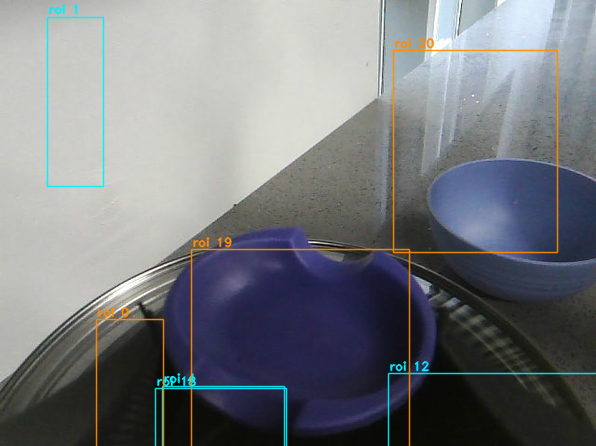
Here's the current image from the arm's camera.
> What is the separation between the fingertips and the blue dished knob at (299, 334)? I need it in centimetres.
1.2 cm
